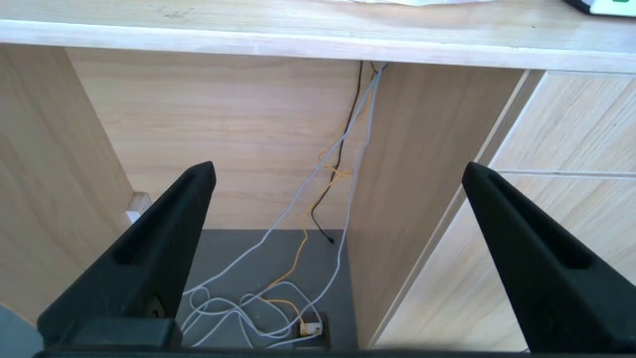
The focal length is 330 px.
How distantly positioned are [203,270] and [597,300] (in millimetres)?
1193

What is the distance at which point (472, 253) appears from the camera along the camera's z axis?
513 millimetres

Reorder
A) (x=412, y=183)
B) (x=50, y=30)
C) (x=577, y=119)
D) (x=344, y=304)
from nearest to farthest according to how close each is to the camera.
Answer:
(x=50, y=30) < (x=577, y=119) < (x=412, y=183) < (x=344, y=304)

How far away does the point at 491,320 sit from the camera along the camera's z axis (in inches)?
29.18

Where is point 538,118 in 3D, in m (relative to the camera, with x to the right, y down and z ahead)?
(0.211, -0.063, 0.326)

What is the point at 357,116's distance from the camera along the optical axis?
90.0 centimetres

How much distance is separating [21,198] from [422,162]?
0.769 metres

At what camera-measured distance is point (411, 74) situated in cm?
62.0

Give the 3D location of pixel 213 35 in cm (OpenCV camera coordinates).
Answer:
(-8.0, -11.0, 24.9)

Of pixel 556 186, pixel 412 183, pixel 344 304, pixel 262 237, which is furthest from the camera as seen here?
pixel 262 237

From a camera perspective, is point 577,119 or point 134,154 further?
point 134,154

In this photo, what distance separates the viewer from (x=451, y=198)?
1.489 feet

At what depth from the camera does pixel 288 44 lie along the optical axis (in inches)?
10.08

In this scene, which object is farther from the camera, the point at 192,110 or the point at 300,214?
the point at 300,214

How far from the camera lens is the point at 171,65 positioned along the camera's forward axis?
2.627ft

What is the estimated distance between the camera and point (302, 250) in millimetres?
1203

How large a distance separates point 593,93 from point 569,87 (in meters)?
0.028

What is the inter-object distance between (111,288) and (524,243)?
108mm

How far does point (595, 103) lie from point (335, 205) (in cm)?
89.1

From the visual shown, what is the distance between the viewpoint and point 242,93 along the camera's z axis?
86.0 cm

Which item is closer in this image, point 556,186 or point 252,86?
point 556,186

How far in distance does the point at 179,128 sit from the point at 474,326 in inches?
35.36

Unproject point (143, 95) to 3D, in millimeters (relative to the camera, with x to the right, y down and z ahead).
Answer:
(-451, -224, 853)
